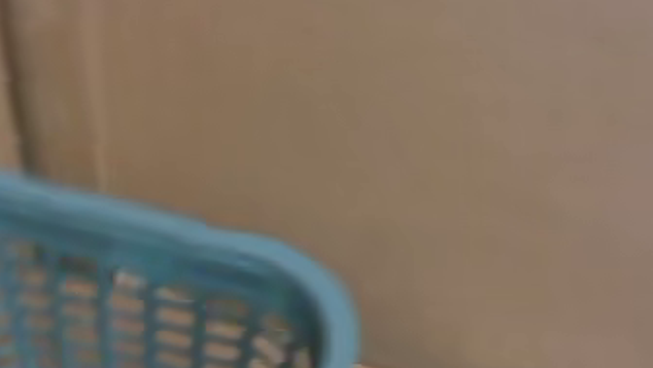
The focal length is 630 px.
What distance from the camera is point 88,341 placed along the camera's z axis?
44.5 centimetres

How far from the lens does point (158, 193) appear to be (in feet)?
2.093

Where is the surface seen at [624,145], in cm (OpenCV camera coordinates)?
(21.7, -2.7, 47.3)

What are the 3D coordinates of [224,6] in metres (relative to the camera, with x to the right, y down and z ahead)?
(-0.080, -0.137, 0.505)

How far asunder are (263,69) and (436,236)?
0.210m

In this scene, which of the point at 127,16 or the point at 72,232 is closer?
the point at 72,232

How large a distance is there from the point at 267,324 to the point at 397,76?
21.7 cm

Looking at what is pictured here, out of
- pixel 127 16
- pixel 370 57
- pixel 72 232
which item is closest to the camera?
pixel 72 232

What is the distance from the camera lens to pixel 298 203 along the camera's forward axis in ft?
1.946

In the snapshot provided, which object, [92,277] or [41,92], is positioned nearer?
[92,277]

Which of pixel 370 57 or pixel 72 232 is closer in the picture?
pixel 72 232

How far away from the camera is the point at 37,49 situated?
580mm

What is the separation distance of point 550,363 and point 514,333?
0.173 ft

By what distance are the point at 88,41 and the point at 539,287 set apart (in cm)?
45.6

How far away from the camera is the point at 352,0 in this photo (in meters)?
0.473

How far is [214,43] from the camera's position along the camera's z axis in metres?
0.524

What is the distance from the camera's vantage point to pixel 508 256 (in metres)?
0.559

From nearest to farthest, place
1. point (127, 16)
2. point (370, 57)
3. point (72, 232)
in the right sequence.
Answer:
1. point (72, 232)
2. point (370, 57)
3. point (127, 16)

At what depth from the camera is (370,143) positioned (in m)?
0.533

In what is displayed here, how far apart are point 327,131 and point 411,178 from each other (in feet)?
0.265

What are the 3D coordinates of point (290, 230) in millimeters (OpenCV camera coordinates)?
(-36, 46, 615)

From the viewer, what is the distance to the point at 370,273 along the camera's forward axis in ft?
2.032

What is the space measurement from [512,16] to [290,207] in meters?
0.259
